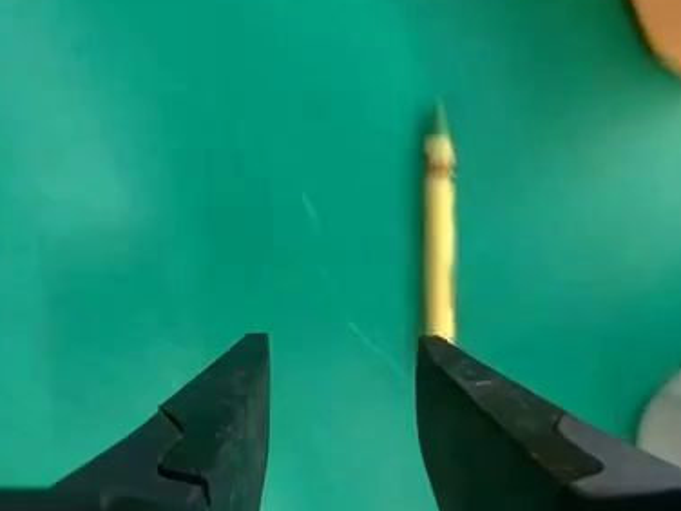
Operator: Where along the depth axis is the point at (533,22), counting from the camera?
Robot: 206 millimeters.
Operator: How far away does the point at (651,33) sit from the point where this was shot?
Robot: 205 millimeters.
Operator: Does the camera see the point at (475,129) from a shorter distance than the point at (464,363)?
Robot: No.
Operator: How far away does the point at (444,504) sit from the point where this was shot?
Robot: 93 millimeters.
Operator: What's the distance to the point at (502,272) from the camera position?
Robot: 208 millimeters.
